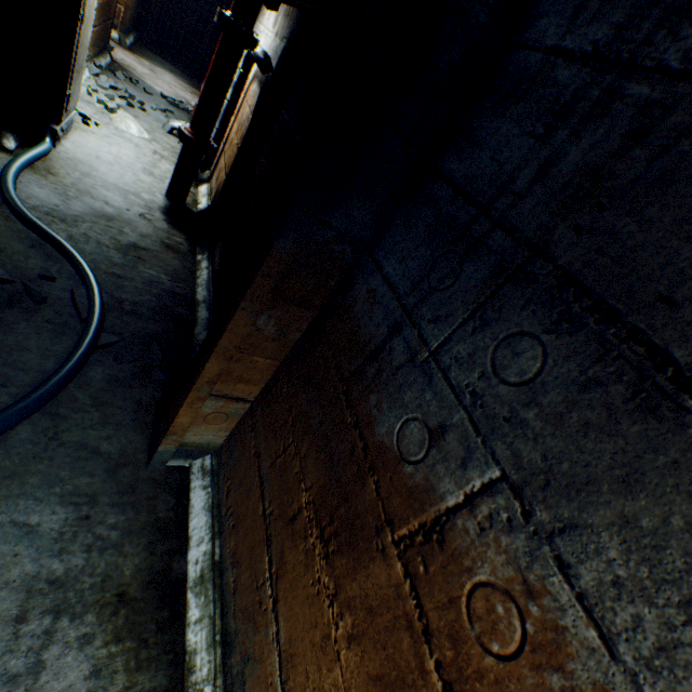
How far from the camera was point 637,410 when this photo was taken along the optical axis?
545 mm

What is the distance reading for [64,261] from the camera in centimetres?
247

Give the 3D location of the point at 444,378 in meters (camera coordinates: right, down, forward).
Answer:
(0.24, 0.08, 0.85)

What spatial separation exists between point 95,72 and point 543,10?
6528 mm

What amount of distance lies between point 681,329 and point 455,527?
54 centimetres

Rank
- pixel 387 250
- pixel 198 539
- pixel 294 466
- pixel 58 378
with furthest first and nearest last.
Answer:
pixel 58 378
pixel 198 539
pixel 294 466
pixel 387 250

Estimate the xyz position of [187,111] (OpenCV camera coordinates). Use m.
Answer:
(-3.02, -4.47, 6.61)

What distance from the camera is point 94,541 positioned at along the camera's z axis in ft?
4.96

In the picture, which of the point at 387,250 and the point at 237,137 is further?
the point at 237,137

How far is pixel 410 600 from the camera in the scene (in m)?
0.78

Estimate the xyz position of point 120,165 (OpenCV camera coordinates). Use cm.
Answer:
(-250, -199, 383)

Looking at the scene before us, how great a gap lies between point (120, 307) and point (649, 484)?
2886 mm

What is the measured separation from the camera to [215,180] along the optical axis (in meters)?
4.20

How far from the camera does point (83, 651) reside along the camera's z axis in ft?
4.19

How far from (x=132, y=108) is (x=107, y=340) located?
16.2ft

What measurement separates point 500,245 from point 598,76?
37cm

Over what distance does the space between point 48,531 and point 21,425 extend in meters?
0.54

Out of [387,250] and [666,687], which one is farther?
[387,250]

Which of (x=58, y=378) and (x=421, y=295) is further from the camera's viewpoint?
(x=58, y=378)

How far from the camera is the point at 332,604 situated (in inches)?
37.8

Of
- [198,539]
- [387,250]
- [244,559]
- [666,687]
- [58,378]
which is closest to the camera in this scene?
[666,687]

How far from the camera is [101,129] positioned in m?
4.16

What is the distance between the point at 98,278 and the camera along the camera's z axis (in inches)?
100
